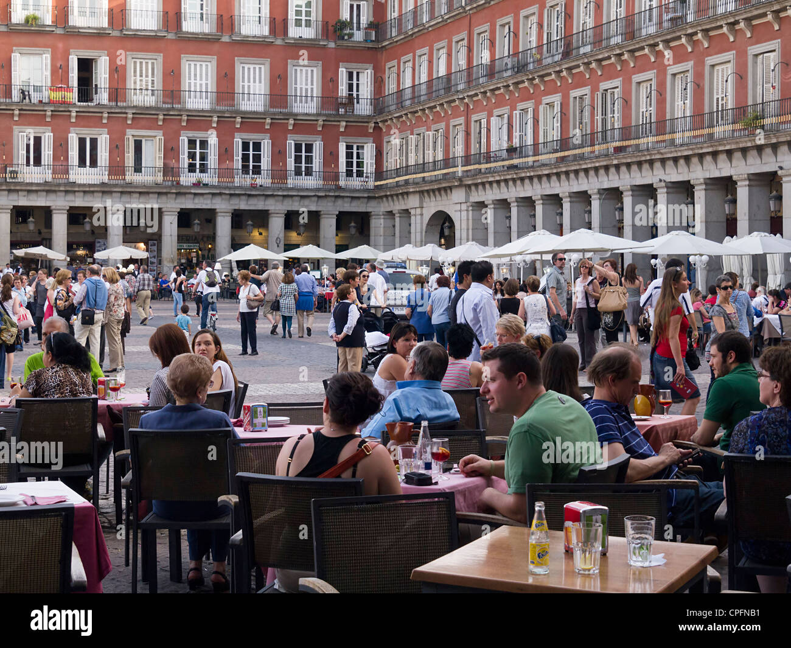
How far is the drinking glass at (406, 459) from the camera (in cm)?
565.2
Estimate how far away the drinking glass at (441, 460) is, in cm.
568.0
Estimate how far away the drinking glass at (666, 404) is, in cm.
814.1
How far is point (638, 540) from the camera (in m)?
3.781
